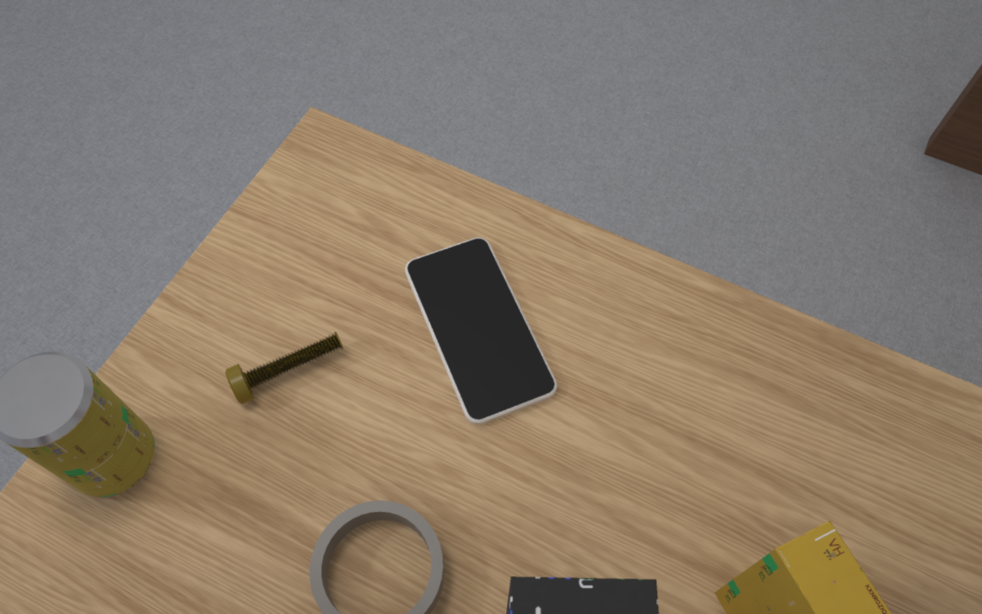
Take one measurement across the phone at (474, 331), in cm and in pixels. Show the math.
Actual span ≈ 7.6 cm
Opposite edges: (437, 347), (522, 311)
Span in the image = √((522 - 437)² + (347 - 311)²) = 92 px
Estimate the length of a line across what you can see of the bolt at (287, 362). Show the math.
Actual span ≈ 9.0 cm
Opposite edges: (231, 388), (339, 339)
Span in the image = √((339 - 231)² + (388 - 339)²) = 119 px
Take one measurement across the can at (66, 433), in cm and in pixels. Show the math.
Actual span ≈ 6.7 cm
Opposite edges: (45, 467), (101, 380)
Span in the image = √((101 - 45)² + (467 - 380)²) = 103 px
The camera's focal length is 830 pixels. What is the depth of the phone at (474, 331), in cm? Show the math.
Depth = focal length · actual span / span in the image = 830 · 7.6 / 92 = 68.6 cm
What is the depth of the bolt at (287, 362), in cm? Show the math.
Depth = focal length · actual span / span in the image = 830 · 9.0 / 119 = 62.8 cm
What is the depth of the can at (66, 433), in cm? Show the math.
Depth = focal length · actual span / span in the image = 830 · 6.7 / 103 = 54.0 cm
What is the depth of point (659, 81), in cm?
205.6
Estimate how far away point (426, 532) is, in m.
0.59
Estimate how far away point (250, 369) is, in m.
0.65
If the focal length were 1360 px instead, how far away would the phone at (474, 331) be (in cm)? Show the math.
Depth = focal length · actual span / span in the image = 1360 · 7.6 / 92 = 112.3 cm
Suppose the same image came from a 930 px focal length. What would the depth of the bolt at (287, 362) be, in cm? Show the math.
Depth = focal length · actual span / span in the image = 930 · 9.0 / 119 = 70.3 cm
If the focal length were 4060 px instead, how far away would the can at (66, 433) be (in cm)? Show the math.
Depth = focal length · actual span / span in the image = 4060 · 6.7 / 103 = 264.1 cm
